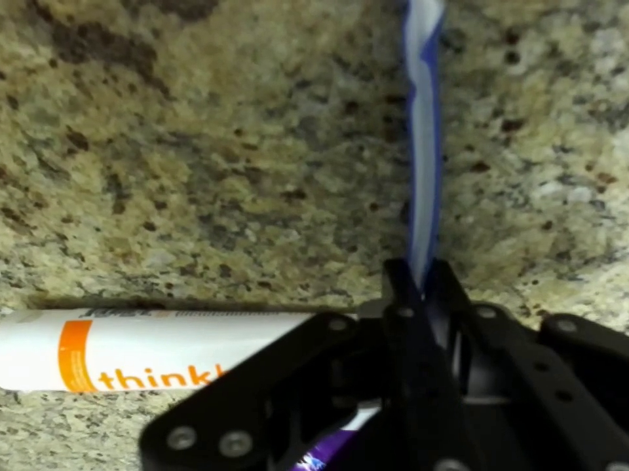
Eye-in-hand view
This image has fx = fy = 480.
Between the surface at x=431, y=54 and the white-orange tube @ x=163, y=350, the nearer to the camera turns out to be the surface at x=431, y=54.
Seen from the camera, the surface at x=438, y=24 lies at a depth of 113 mm.
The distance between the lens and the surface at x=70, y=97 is 143 mm.
